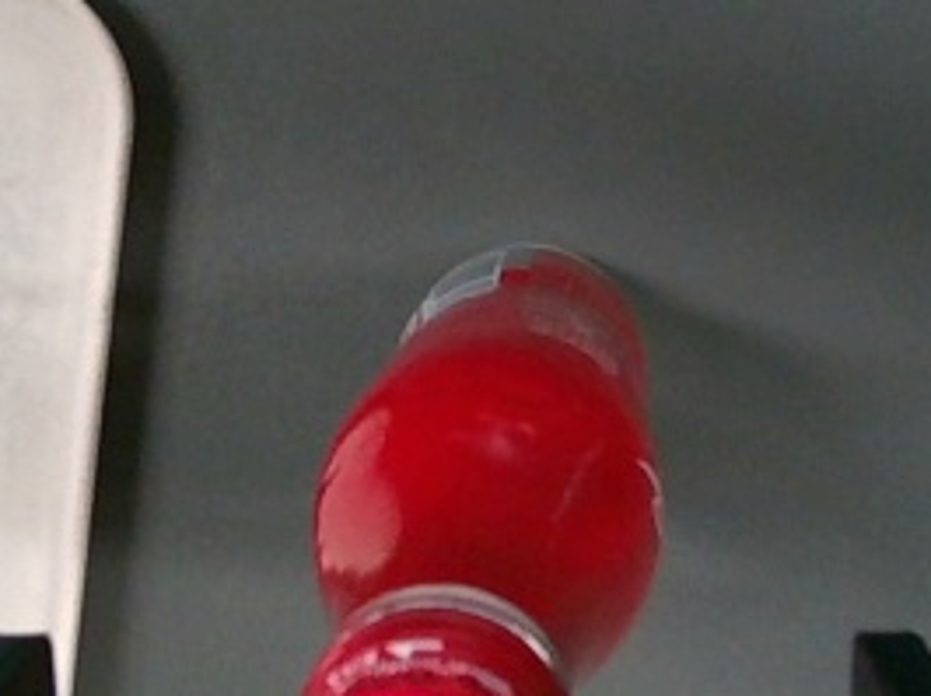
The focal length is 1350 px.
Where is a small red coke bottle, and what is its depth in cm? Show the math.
Position in the image: (488, 512)
Opposite edges: (319, 574), (635, 610)
Apparent size = sqrt((635 - 319)**2 + (610 - 574)**2) = 318 px
Actual size ~ 4.3 cm
Distance = focal length * actual size / apparent size = 1350 * 4.3 / 318 = 18.3 cm
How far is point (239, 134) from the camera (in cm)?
30.4
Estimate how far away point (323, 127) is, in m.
0.304
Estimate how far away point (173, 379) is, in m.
0.311
